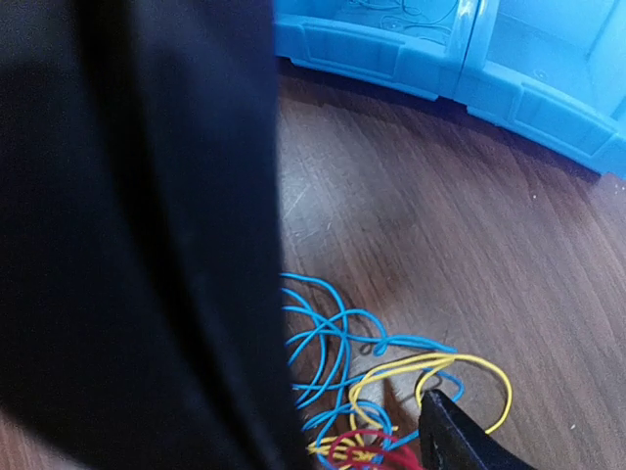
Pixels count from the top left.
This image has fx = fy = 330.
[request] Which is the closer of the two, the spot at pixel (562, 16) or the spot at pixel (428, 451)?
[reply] It looks like the spot at pixel (428, 451) is nearer.
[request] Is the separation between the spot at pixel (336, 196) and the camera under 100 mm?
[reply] No
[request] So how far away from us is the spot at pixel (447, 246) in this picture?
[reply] Estimated at 183 mm.
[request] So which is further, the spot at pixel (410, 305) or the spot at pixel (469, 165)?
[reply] The spot at pixel (469, 165) sits farther back.
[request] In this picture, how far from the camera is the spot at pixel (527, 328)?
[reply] Estimated at 156 mm.
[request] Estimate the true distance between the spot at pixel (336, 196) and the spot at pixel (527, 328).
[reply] ~139 mm
